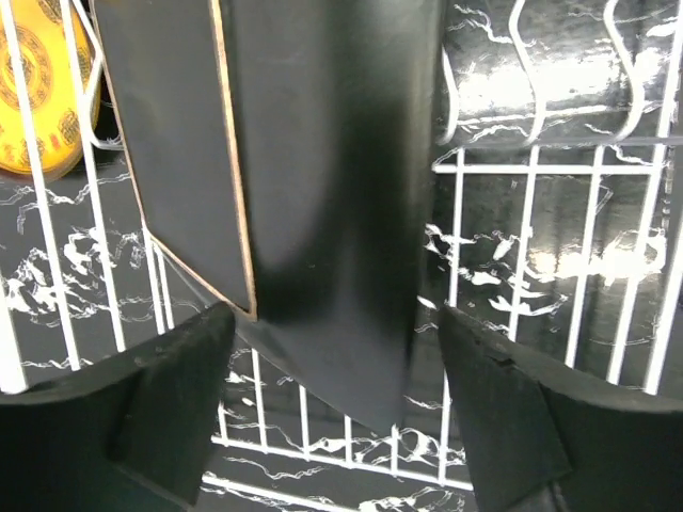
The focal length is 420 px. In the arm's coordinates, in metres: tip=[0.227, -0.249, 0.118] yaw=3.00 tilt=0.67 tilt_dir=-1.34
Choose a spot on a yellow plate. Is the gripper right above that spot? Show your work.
Yellow plate: at (36, 16)
Going straight down, the gripper lands at: (337, 313)
Offset right in the picture ≈ -0.234 m
Offset up in the picture ≈ 0.139 m
Picture right, in the arm's axes = (cos(yaw), sin(yaw)) = (cos(3.00), sin(3.00)) = (-0.990, 0.141)
Picture up, in the arm's axes = (-sin(yaw), cos(yaw)) = (-0.141, -0.990)
Move = offset right × picture right + offset up × picture up = -0.234 × (-0.990, 0.141) + 0.139 × (-0.141, -0.990) = (0.212, -0.171) m
New position = tip + move = (0.227, -0.249) + (0.212, -0.171) = (0.439, -0.420) m
Distance to move = √(0.212² + (-0.171)²) = 0.272 m
Lined up (within 0.02 m)? 0.272 ≥ 0.02, so no
